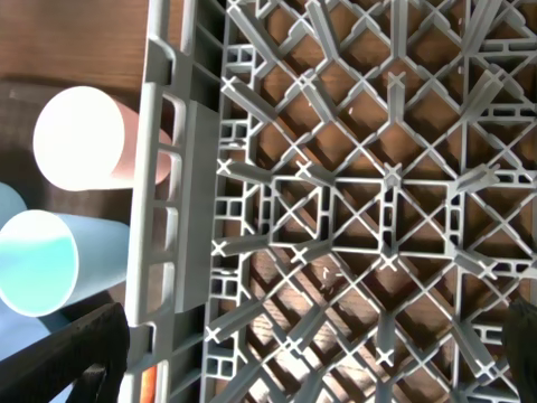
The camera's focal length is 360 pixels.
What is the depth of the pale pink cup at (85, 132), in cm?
26.1
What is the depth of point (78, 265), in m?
0.261
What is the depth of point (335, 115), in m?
0.292
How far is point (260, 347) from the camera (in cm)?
31.2
